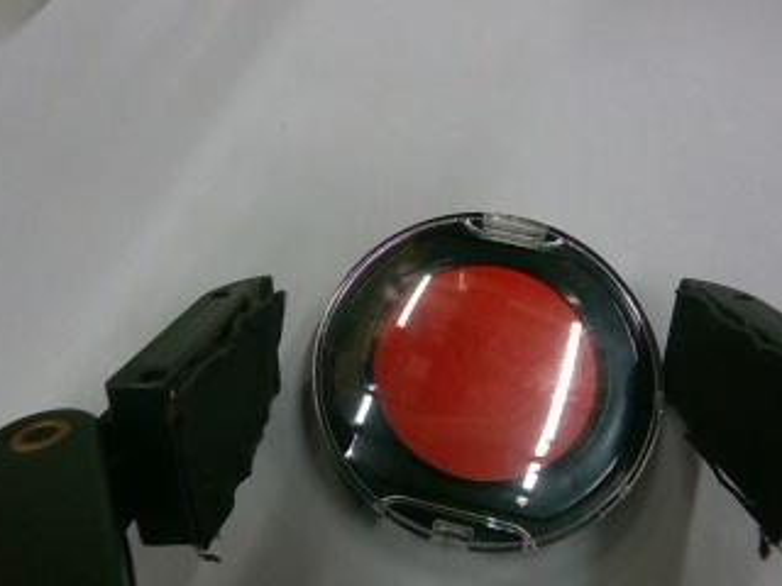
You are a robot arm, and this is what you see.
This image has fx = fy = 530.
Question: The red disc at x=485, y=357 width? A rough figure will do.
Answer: 4 cm

